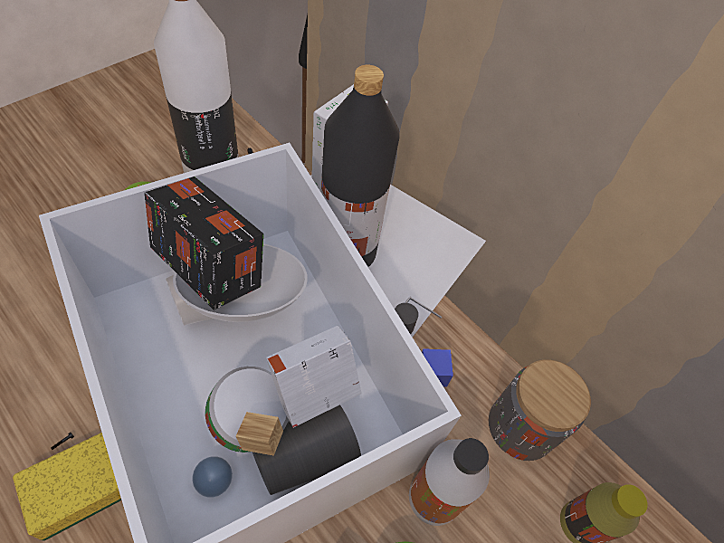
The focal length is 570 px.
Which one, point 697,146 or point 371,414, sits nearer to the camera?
point 371,414

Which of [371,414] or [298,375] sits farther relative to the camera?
[371,414]

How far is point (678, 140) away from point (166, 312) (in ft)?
2.474

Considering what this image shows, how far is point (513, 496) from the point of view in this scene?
67.1 centimetres

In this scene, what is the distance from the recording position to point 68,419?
671 millimetres

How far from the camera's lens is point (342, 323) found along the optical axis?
763 millimetres

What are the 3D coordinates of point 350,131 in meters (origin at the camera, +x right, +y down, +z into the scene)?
(-0.012, -0.153, 0.621)

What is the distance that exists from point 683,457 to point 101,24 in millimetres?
1362

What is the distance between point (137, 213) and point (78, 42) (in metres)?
0.477

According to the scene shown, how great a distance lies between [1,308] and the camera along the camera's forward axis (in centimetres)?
74.3

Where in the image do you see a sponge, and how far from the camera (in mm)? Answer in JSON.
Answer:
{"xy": [67, 488], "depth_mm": 594}

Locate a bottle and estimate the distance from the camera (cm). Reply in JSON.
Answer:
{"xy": [603, 513], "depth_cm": 57.8}

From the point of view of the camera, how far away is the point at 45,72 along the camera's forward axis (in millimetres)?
959

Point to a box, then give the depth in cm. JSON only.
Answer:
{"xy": [315, 375], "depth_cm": 55.5}

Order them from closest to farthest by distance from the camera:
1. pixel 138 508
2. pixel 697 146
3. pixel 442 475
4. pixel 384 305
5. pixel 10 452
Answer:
pixel 138 508, pixel 442 475, pixel 384 305, pixel 10 452, pixel 697 146

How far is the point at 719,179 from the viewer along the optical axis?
31.16 inches

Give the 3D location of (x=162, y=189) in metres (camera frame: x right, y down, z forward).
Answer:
(-0.220, -0.090, 0.623)

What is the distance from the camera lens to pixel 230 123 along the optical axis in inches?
32.04

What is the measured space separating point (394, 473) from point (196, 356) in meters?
0.293

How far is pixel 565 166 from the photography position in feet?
3.214
